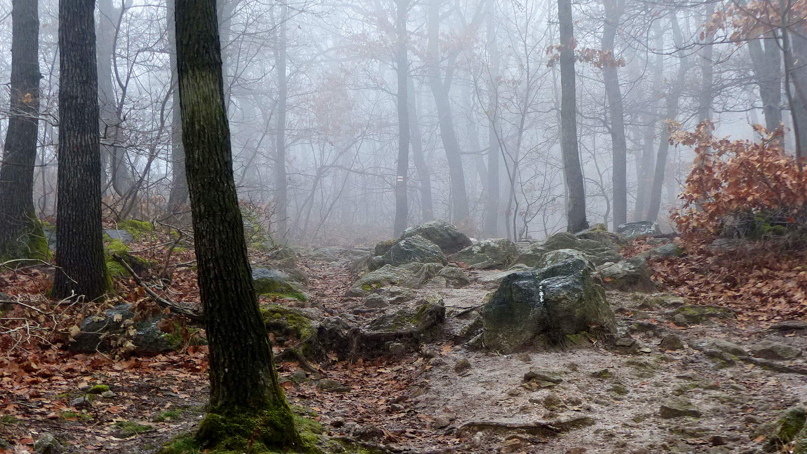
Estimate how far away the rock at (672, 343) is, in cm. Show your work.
Opposite edges: (658, 344), (683, 344)
Real size ≈ 28.4 cm
Apparent size = 683 − 658 = 25 px
Focal length ≈ 550 px
Distance = focal length × real size ÷ apparent size = 550 × 28.4 ÷ 25 = 624.8 cm
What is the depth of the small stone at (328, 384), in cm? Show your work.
Opposite edges: (318, 382), (342, 386)
Real size ≈ 26.3 cm
Apparent size = √((342 − 318)² + (386 − 382)²) = 24 px
Distance = focal length × real size ÷ apparent size = 550 × 26.3 ÷ 24 = 602.7 cm
